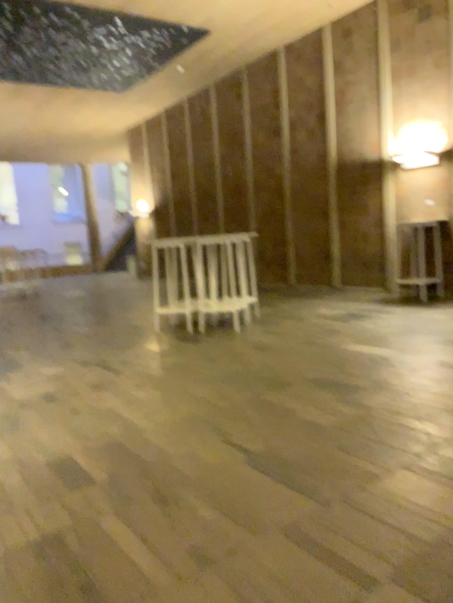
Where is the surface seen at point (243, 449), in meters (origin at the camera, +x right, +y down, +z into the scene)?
(0.09, 0.82, 2.68)

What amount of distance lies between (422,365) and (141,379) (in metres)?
2.22

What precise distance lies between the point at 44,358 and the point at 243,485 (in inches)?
127

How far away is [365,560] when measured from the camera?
5.71 feet

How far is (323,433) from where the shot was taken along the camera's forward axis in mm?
2812

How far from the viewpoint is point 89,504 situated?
7.28 ft

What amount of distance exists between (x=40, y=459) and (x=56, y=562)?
3.12 feet

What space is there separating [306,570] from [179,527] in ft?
1.78

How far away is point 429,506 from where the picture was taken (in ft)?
6.72

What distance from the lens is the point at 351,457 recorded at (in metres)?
2.50

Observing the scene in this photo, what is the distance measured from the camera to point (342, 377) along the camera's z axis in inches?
149

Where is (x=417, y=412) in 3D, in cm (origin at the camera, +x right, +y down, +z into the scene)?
(115, 70, 303)

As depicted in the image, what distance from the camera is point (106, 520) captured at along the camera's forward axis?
81.9 inches

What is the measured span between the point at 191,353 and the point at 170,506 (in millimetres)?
2658

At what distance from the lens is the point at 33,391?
3924mm

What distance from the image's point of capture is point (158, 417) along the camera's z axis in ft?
10.6

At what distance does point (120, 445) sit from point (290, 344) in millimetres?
2423

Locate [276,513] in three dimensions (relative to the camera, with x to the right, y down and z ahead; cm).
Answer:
(21, 89, 206)
